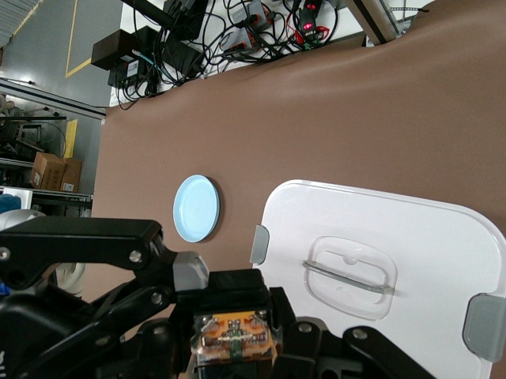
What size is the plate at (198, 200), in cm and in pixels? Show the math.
Real size ≈ 18.0 cm
Edges: (196, 175), (196, 242)
Apparent size = 242 - 175 = 67 px
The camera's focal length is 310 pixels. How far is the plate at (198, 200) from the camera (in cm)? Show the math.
Depth = focal length · real size / apparent size = 310 · 18.0 / 67 = 83.3 cm
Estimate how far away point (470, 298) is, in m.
0.324
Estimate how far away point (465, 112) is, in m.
0.477
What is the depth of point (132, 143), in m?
1.110
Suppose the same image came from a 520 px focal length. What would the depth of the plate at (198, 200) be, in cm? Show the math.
Depth = focal length · real size / apparent size = 520 · 18.0 / 67 = 139.7 cm
